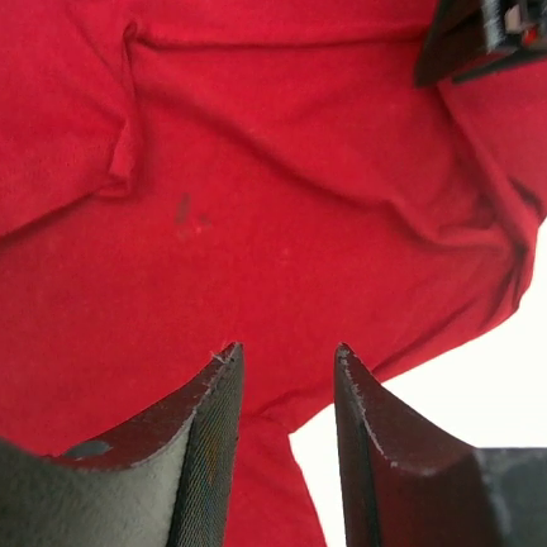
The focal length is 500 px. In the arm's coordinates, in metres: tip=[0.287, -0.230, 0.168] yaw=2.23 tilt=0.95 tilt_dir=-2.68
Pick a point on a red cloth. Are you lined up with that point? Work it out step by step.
Red cloth: pixel (148, 179)
Spot straight below the gripper: (224, 357)
Error right in the image ≈ -0.046 m
Error up in the image ≈ 0.102 m
Image right, in the arm's axes = (cos(yaw), sin(yaw)) = (cos(2.23), sin(2.23)) = (-0.612, 0.790)
Image up, in the arm's axes = (-sin(yaw), cos(yaw)) = (-0.790, -0.612)
Move = error right × image right + error up × image up = -0.046 × (-0.612, 0.790) + 0.102 × (-0.790, -0.612) = (-0.052, -0.099) m
New position = tip + move = (0.287, -0.230) + (-0.052, -0.099) = (0.235, -0.329) m
Distance to move = √((-0.052)² + (-0.099)²) = 0.112 m
Lined up (within 0.02 m)? 0.112 ≥ 0.02, so no
